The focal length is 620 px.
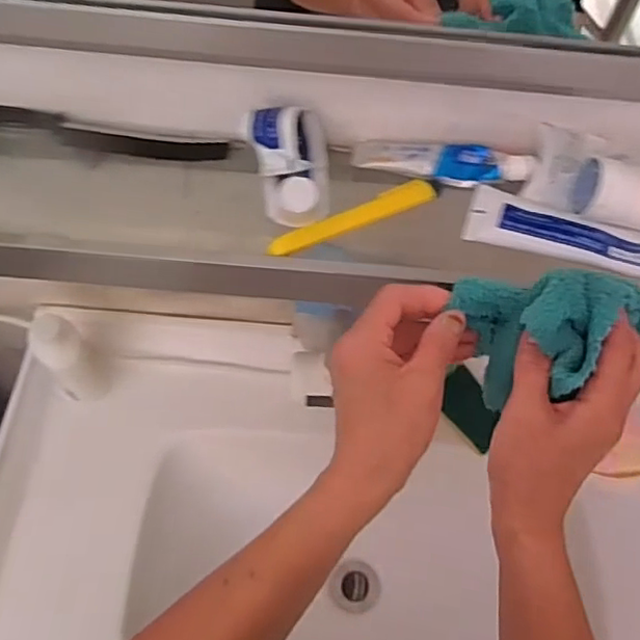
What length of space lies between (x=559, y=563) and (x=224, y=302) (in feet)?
1.481

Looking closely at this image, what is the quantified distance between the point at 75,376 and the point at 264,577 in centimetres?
43.2

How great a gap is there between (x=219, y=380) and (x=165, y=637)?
1.289 feet

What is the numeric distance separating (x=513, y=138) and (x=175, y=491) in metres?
0.487

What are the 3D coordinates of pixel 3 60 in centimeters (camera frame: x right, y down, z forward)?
(-25.6, -21.0, 50.0)

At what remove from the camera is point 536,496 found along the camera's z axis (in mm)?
357

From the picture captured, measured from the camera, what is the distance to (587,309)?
36.8cm

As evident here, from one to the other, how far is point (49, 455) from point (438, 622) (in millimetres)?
474

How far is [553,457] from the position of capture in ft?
1.166

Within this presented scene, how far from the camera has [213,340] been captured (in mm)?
720

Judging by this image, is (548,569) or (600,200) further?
(600,200)

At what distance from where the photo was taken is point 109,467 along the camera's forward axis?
669mm

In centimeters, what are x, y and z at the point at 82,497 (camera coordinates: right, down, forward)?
(-25.0, 18.7, 65.2)

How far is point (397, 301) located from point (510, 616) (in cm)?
20.3

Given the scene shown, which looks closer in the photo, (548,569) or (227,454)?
(548,569)

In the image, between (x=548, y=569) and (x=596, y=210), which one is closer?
(x=548, y=569)

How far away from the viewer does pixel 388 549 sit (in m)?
0.752

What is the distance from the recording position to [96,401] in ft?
2.265

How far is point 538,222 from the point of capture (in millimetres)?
427

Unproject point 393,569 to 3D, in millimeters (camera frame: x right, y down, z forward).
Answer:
(88, 300, 741)

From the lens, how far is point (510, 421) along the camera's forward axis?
37.3 cm

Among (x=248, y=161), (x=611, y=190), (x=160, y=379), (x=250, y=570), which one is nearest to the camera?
(x=250, y=570)

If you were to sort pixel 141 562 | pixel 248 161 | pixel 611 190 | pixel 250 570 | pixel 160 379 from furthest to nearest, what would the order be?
pixel 160 379 → pixel 141 562 → pixel 248 161 → pixel 611 190 → pixel 250 570
